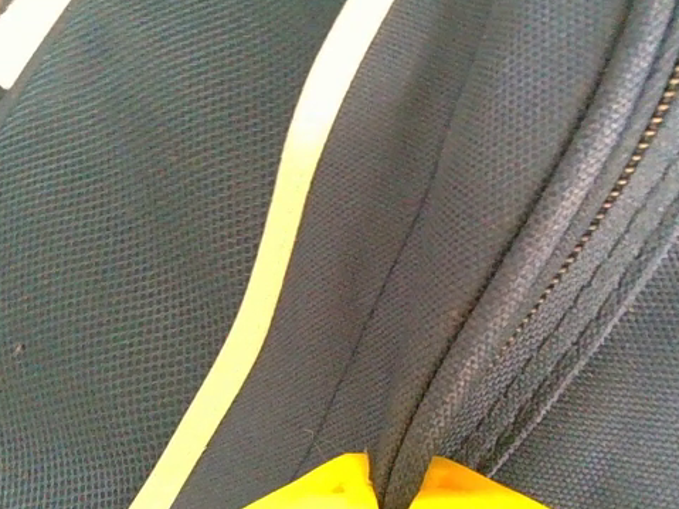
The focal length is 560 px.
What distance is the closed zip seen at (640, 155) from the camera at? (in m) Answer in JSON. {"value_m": 0.071}
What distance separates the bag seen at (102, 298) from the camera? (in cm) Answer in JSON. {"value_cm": 14.2}
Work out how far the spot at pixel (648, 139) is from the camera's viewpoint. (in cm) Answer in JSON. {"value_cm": 7.1}
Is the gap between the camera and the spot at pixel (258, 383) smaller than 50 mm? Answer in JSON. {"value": false}
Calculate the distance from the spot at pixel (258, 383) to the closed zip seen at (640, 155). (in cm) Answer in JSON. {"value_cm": 9.6}
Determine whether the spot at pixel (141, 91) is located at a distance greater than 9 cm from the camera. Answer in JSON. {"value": true}
